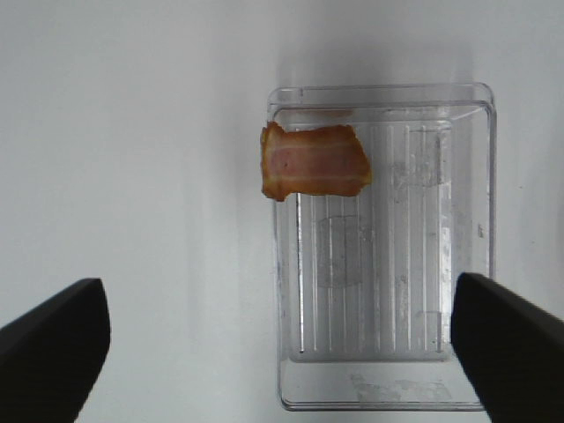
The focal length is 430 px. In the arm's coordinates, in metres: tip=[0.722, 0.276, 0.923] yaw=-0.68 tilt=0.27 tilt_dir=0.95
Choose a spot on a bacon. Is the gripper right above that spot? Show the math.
Bacon: at (322, 160)
Where the gripper would land: (279, 211)
Offset right in the image: about 0.029 m
Offset up in the image: about 0.037 m
Image right, in the arm's axes = (cos(yaw), sin(yaw)) = (cos(-0.68), sin(-0.68)) = (0.778, -0.629)
Image up, in the arm's axes = (-sin(yaw), cos(yaw)) = (0.629, 0.778)
Move = offset right * image right + offset up * image up = 0.029 * (0.778, -0.629) + 0.037 * (0.629, 0.778) = (0.046, 0.011) m
Target = tip + move = (0.722, 0.276) + (0.046, 0.011) = (0.768, 0.287) m
Length of the move = sqrt(0.046^2 + 0.011^2) = 0.047 m
Lined up (within 0.02 m)? 0.047 >= 0.02, so no
